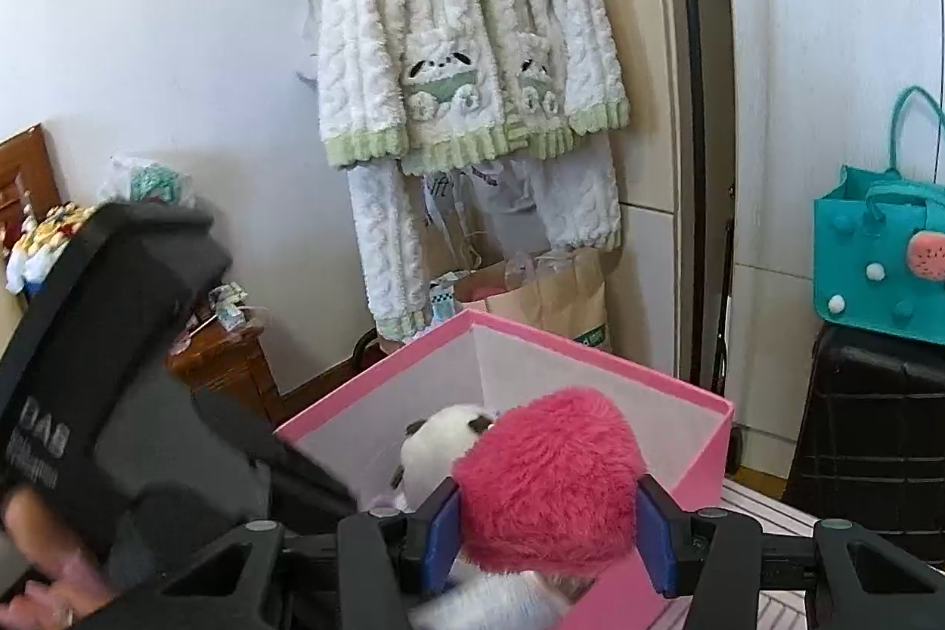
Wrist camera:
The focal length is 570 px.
Input: Would a line sliding down from the top of the photo reach the wooden nightstand located at x=223, y=359 before the red plush located at x=546, y=482?
Output: Yes.
Input: If I'm looking into the lens and want the wooden nightstand located at x=223, y=359 moved next to the red plush located at x=546, y=482, do I move it to my right or left?
Output: Left.
Input: If this picture were rotated 180 degrees, would the wooden nightstand located at x=223, y=359 end up to the left or right of the red plush located at x=546, y=482?
Output: Right.
Input: Pulled directly away from the camera, would the red plush located at x=546, y=482 lead the way ahead of the wooden nightstand located at x=223, y=359?
Output: No.
